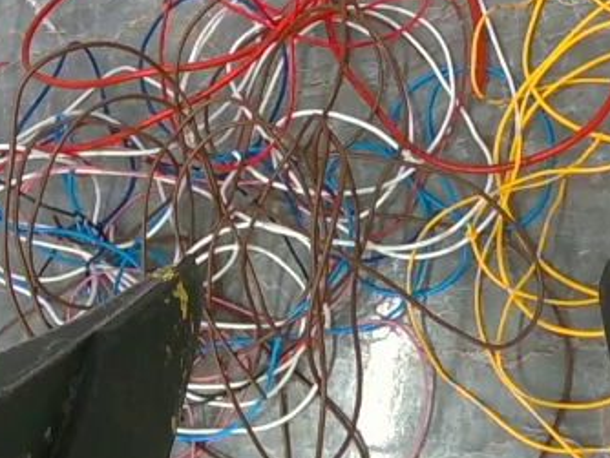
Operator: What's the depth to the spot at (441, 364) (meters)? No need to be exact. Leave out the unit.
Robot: 0.28
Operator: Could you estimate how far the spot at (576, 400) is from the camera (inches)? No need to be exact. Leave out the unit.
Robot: 10
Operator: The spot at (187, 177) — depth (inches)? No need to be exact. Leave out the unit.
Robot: 13
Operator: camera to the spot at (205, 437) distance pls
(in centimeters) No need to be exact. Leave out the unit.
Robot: 31
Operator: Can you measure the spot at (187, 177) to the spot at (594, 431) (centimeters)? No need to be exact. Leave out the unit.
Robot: 19
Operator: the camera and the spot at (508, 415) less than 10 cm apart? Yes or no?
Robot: no
